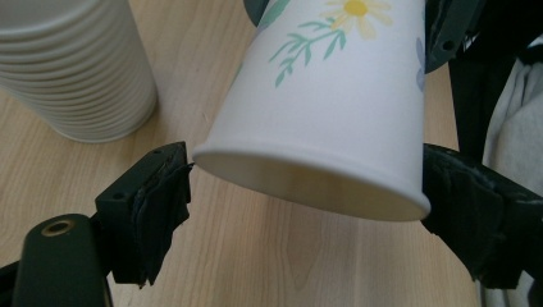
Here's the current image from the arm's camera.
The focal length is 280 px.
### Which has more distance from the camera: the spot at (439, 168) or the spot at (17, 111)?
the spot at (17, 111)

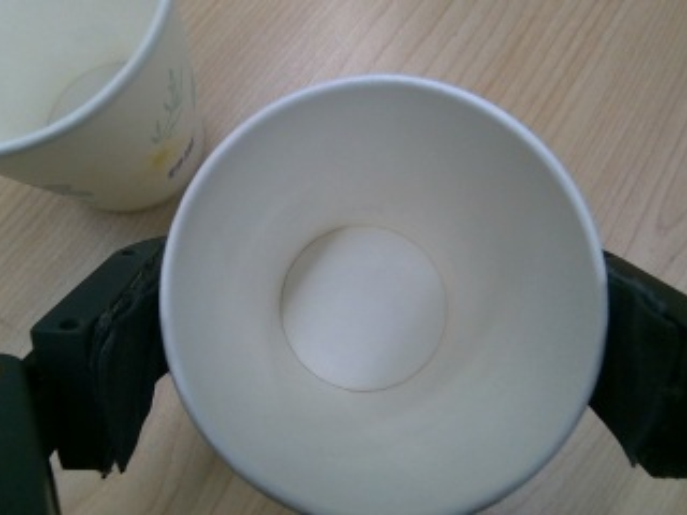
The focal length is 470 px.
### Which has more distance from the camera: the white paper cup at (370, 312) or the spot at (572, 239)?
the white paper cup at (370, 312)

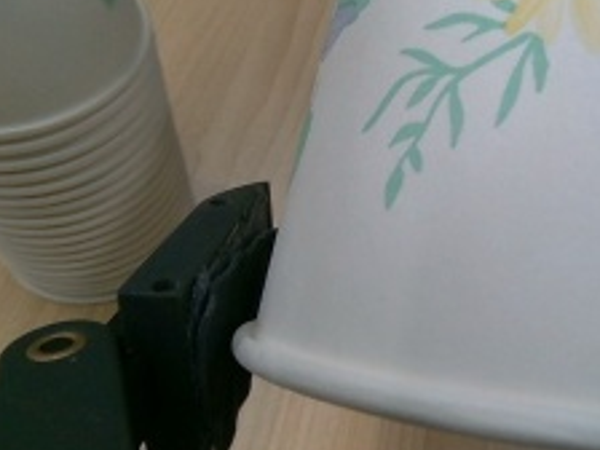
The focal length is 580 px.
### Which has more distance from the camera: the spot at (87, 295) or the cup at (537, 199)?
the spot at (87, 295)

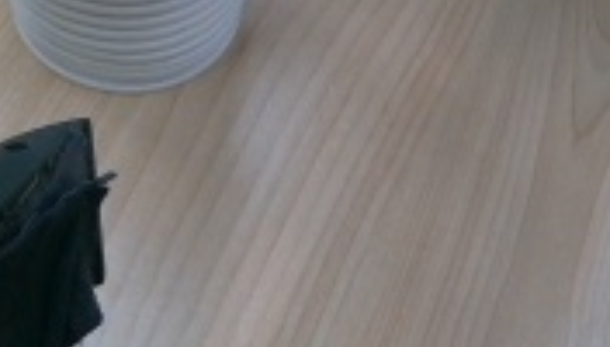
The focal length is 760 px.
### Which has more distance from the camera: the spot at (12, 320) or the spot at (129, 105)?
the spot at (129, 105)

